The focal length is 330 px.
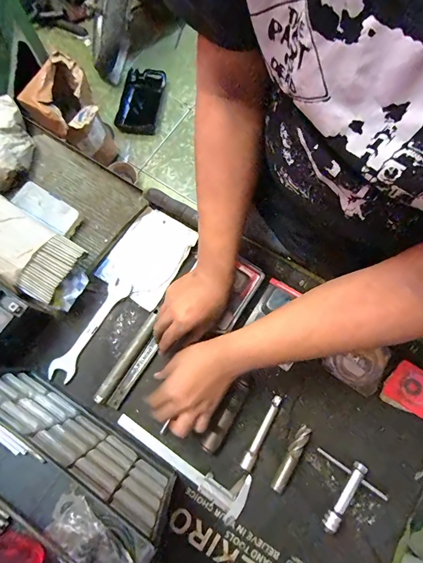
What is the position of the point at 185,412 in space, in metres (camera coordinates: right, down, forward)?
(-0.035, 0.176, 0.444)

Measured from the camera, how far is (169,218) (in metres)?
0.613

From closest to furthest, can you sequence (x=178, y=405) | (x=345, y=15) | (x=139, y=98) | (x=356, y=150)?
1. (x=345, y=15)
2. (x=356, y=150)
3. (x=178, y=405)
4. (x=139, y=98)

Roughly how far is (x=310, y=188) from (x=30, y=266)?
0.427 m

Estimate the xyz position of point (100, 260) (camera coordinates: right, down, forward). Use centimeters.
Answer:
(-20.2, -3.9, 59.8)

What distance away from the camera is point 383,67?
223mm

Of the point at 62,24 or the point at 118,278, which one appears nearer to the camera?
the point at 118,278

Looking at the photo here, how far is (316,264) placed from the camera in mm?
537

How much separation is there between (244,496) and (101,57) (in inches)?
65.66

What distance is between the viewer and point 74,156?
66.4 cm

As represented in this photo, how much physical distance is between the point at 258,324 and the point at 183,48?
1.647 meters

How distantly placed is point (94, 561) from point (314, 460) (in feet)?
1.149

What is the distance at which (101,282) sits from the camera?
594 millimetres

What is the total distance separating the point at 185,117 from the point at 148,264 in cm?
116.8

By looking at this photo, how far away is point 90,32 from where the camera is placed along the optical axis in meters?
1.553

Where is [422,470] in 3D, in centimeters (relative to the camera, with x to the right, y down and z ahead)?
(32.8, 29.3, 51.1)

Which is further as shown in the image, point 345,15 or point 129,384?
point 129,384

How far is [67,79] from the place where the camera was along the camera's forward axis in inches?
43.01

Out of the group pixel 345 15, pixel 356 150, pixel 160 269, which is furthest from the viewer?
pixel 160 269

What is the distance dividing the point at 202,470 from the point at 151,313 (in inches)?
10.19

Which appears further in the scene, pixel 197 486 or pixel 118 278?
pixel 118 278

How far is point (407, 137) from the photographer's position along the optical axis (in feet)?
0.786

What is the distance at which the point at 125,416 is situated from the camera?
20.99 inches
